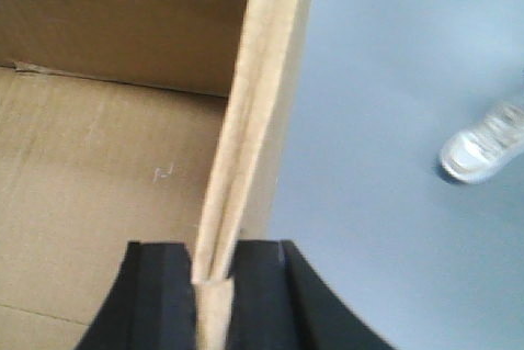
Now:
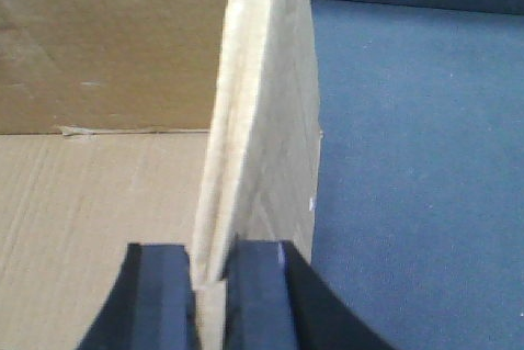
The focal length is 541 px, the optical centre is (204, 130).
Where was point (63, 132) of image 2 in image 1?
[16, 67]
